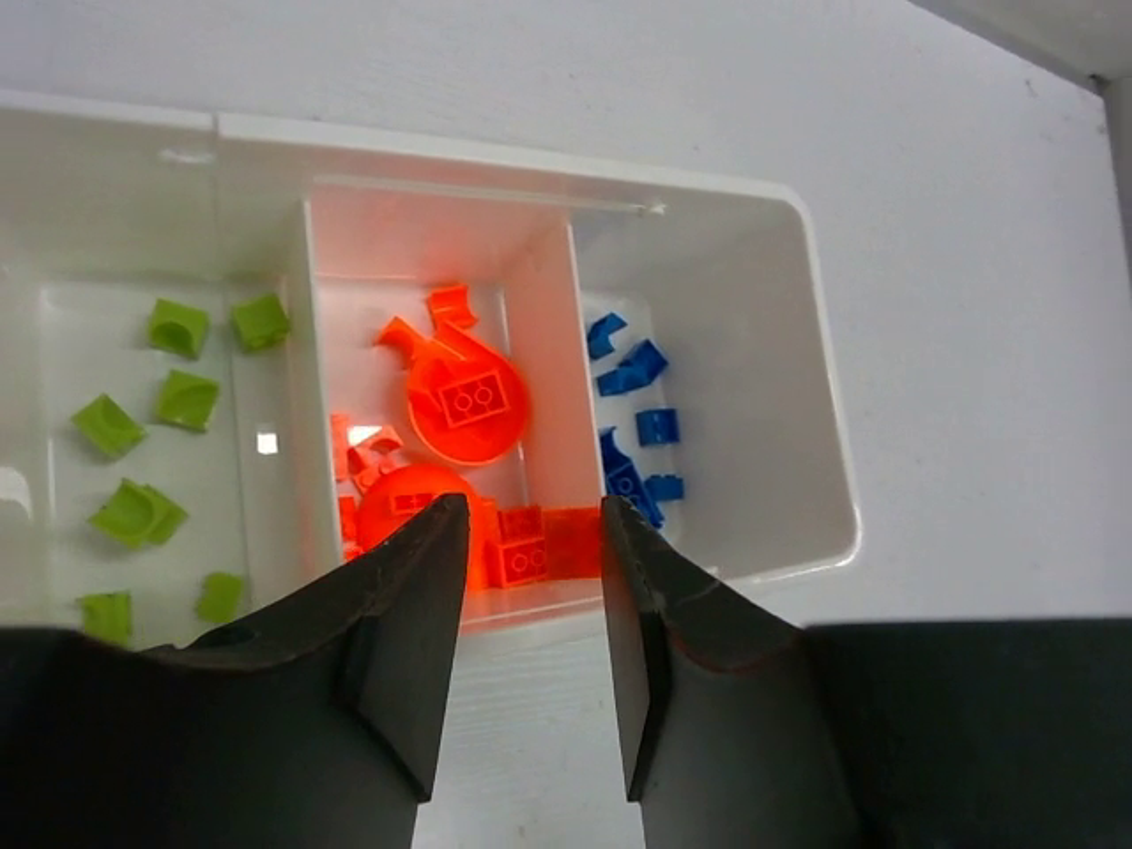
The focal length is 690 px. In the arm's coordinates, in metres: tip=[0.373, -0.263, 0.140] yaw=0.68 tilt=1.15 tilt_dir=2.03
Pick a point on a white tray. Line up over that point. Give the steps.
White tray: at (818, 381)
Going straight down, the gripper lands at: (403, 543)
Gap right in the picture ≈ 0.129 m
Gap up in the picture ≈ 0.056 m
Picture right, in the arm's axes = (cos(yaw), sin(yaw)) = (cos(0.68), sin(0.68)) = (0.778, 0.629)
Picture up, in the arm's axes = (-sin(yaw), cos(yaw)) = (-0.629, 0.778)
Move = gap right × picture right + gap up × picture up = 0.129 × (0.778, 0.629) + 0.056 × (-0.629, 0.778) = (0.065, 0.125) m
New position = tip + move = (0.373, -0.263) + (0.065, 0.125) = (0.438, -0.138) m
Length of the move = √(0.065² + 0.125²) = 0.141 m
Lined up before the move (within 0.02 m)? 0.141 ≥ 0.02, so no
